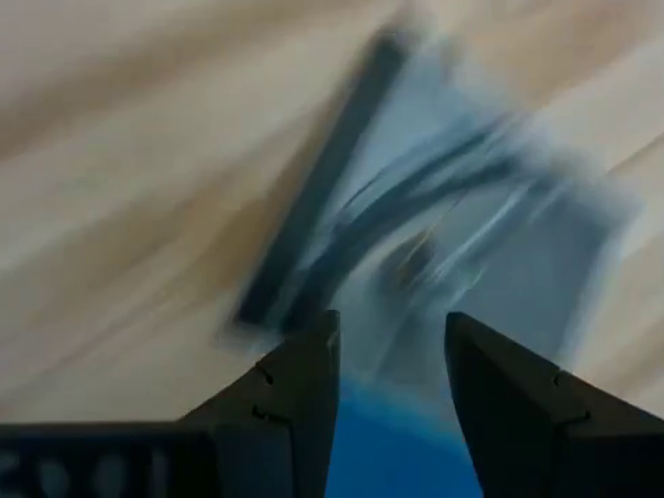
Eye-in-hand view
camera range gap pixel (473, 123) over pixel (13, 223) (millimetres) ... 43
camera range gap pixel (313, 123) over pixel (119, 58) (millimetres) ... 25
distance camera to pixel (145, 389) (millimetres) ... 185
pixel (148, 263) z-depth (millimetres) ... 172
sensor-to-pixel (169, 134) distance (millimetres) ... 162
